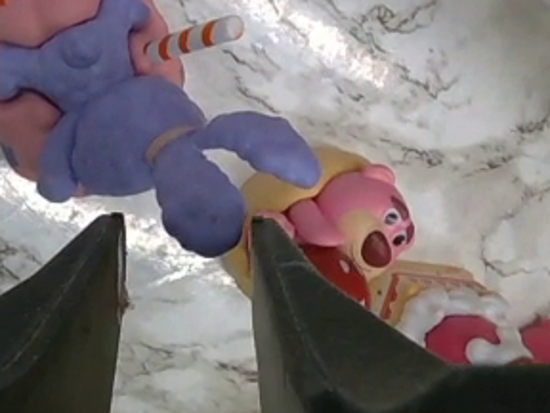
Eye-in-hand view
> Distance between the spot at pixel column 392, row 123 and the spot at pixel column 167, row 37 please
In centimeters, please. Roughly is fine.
Looks like 11 centimeters.
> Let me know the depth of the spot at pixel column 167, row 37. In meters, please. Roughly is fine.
About 0.19 meters.
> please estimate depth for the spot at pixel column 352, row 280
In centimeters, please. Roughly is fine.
The depth is 22 centimeters.
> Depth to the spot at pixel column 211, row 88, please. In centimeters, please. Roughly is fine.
23 centimeters.
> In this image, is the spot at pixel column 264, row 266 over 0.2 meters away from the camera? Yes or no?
no
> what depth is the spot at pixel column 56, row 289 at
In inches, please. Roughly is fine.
That's 4 inches.
